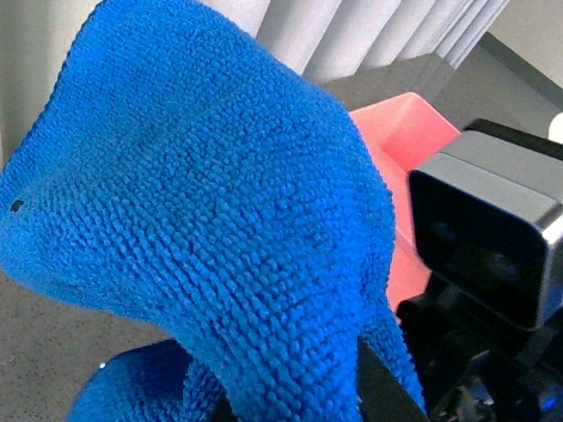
From the lens, the surface at 135,150 is about 0.099 meters away.
The camera sees the surface at 111,385 at a depth of 0.118 meters.
Out of the surface at 500,319 and the surface at 182,254, closest to the camera is the surface at 182,254.
The scene depth at the surface at 240,219 is 0.077 meters.
The distance between the lens and the surface at 483,286 is 0.151 meters.
The real-world distance between the surface at 111,385 and the surface at 500,319 is approximately 0.119 meters.
The surface at 208,213 and the surface at 135,150 sit about 0.031 meters from each other.
From the lens, the surface at 208,213 is about 0.078 meters away.
